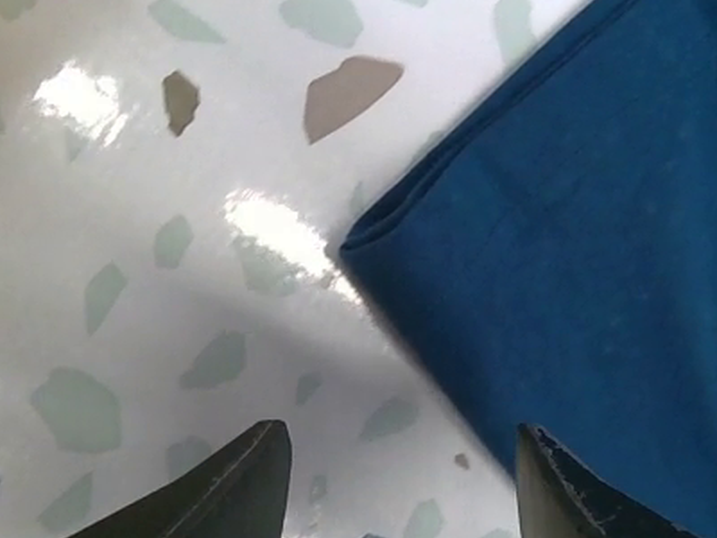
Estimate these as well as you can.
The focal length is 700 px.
Would the spot at pixel column 560, row 241 be farther from the viewpoint than the spot at pixel column 11, row 95? Reply YES or NO.
=> YES
Would the spot at pixel column 346, row 22 be farther from the viewpoint than the spot at pixel column 644, row 400? Reply YES or NO.
=> NO
Would the spot at pixel column 309, row 522 be farther from the viewpoint than the spot at pixel column 703, row 260? Reply YES or NO.
=> NO
Say how far the spot at pixel column 560, row 241 is from the spot at pixel column 309, row 522.
=> about 0.094 meters
Report the depth value at the spot at pixel column 640, row 58.
=> about 0.181 meters
